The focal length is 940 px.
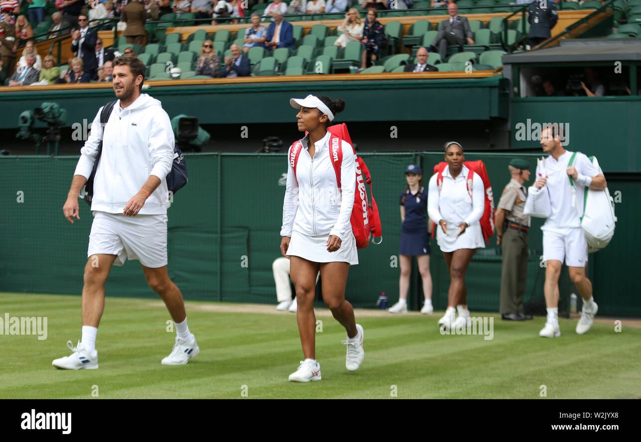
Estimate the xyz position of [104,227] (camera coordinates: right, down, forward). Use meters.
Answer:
(-1.76, 0.06, 7.66)

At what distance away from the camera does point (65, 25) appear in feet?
81.4

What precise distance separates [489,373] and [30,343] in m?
4.78

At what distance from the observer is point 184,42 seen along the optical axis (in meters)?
22.8

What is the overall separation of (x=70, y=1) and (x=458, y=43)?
11.4 m

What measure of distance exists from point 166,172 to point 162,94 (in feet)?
40.6

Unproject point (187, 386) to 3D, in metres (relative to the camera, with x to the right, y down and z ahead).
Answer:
(-0.99, 1.24, 6.98)

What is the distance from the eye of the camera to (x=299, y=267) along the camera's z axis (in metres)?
7.44

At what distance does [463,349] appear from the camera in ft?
32.5

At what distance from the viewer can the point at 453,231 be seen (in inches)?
466

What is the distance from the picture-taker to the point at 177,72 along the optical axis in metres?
20.2

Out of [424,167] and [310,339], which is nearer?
[310,339]

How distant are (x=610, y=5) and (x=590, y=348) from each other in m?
11.8

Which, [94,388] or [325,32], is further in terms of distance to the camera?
[325,32]

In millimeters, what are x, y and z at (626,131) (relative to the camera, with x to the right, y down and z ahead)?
(5360, -1573, 16395)

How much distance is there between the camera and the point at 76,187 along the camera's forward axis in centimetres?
767

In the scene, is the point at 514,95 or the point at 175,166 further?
the point at 514,95

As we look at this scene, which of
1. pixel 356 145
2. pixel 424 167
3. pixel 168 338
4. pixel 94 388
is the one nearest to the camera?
pixel 94 388

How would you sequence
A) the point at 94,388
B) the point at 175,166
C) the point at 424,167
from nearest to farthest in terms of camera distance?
1. the point at 94,388
2. the point at 175,166
3. the point at 424,167

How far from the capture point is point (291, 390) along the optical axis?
272 inches

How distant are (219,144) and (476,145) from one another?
5507 millimetres

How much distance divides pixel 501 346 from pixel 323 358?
2.24 m

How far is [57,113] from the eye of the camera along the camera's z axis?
17.7m
